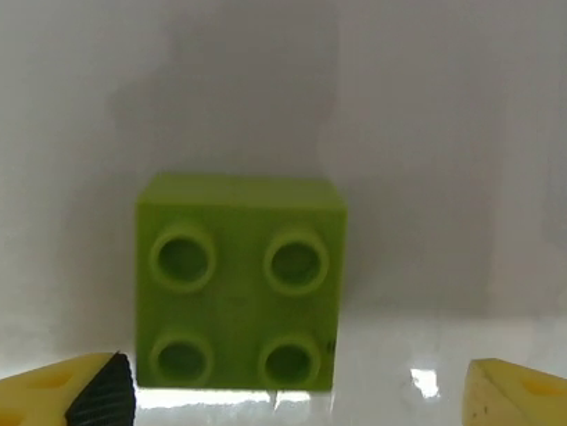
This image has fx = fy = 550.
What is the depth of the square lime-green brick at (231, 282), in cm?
8.3
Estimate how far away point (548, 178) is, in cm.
10.3
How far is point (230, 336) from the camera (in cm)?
8.3
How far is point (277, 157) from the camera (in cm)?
9.8
